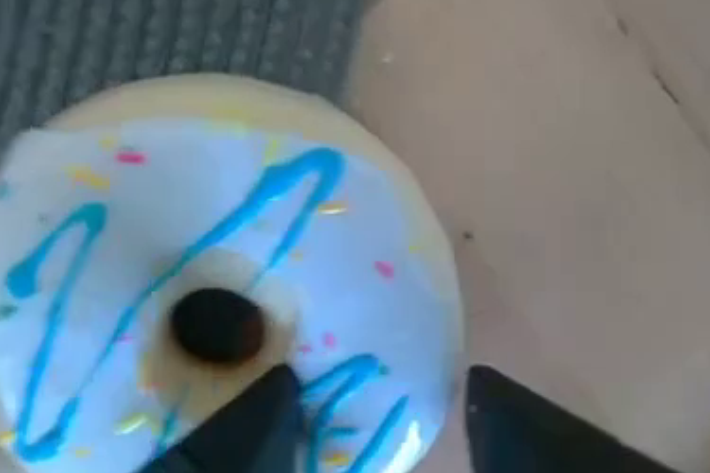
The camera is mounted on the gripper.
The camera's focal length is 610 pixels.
Q1. Determine if the white donut at (x=213, y=330) is positioned left of the end effector. Reply YES or NO.
A1. YES

Q2. Going by the picture from the wrist, should the gripper shift up or shift down to point at the white donut at (x=213, y=330)?
A2. Up

Q3. Quick one: depth of the white donut at (x=213, y=330)?
A3. About 0.101 m

